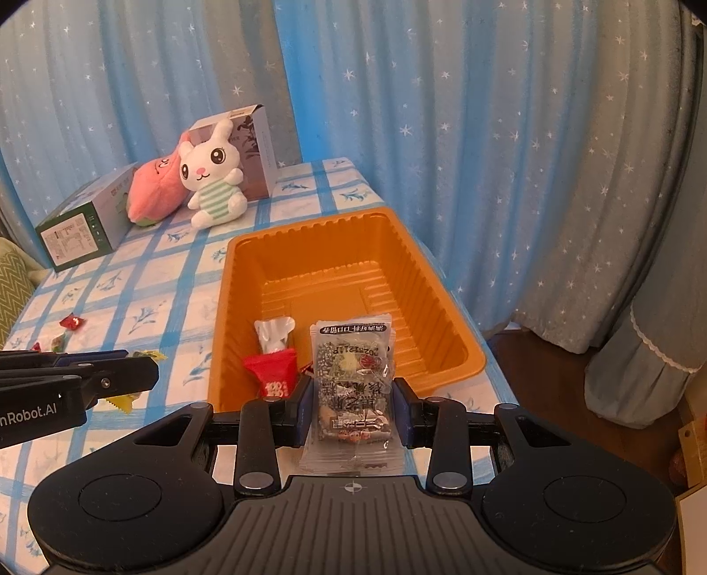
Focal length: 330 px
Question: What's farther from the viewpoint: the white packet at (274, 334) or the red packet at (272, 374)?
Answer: white packet

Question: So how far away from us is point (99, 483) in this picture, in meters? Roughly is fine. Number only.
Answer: 0.04

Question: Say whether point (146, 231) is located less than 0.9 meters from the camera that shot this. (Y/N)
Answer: Y

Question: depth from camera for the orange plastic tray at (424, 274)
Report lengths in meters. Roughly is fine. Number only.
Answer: 0.31

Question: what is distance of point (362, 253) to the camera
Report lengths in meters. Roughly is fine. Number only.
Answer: 0.44

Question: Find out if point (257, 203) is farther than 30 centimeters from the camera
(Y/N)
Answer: Y

